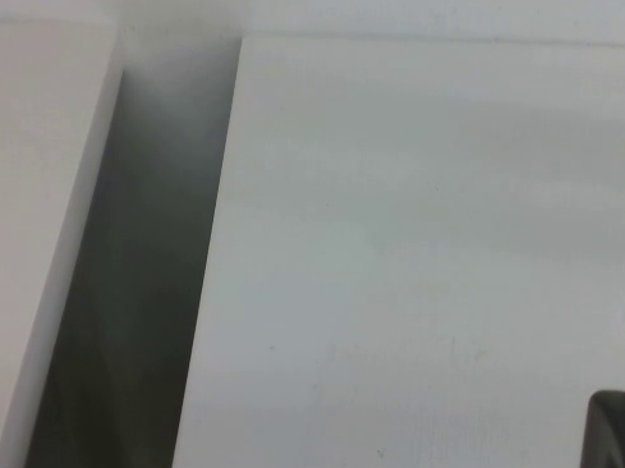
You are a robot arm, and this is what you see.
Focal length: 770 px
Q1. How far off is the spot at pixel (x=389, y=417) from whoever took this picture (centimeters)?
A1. 31.5 cm

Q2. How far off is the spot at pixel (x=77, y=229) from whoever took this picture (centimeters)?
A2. 42.6 cm

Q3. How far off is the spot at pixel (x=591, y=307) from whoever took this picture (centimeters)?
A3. 36.5 cm

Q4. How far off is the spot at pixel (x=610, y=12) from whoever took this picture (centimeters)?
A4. 57.2 cm

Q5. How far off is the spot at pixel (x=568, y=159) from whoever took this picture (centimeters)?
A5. 46.7 cm

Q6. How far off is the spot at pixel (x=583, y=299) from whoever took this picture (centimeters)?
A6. 36.9 cm

